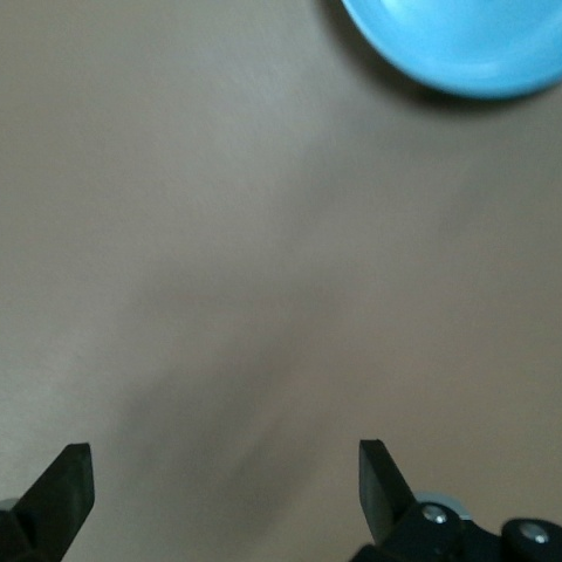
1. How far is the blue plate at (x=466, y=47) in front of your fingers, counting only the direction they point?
133 mm more.
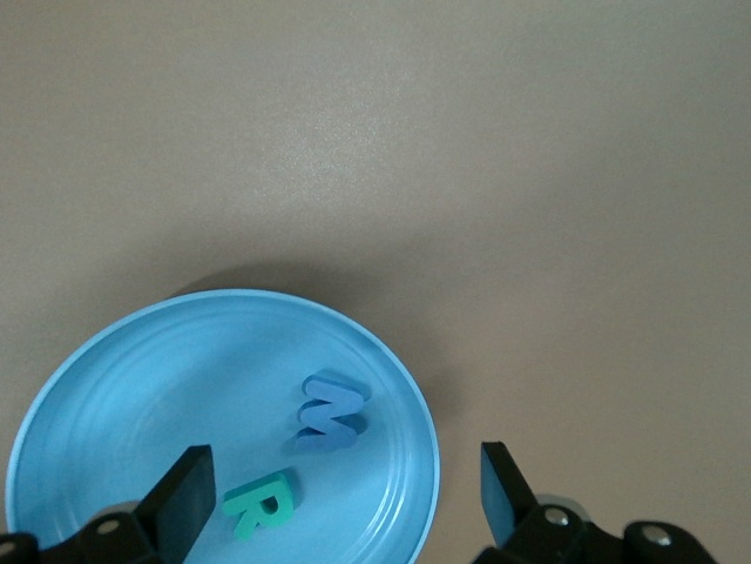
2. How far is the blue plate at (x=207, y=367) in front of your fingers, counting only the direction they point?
65 mm more.
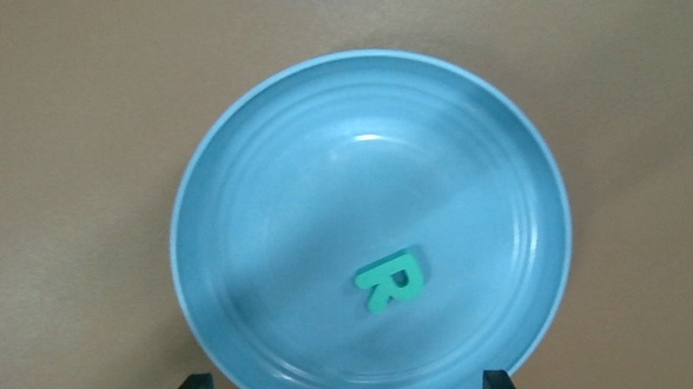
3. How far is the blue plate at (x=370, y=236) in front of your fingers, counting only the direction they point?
85 mm more.
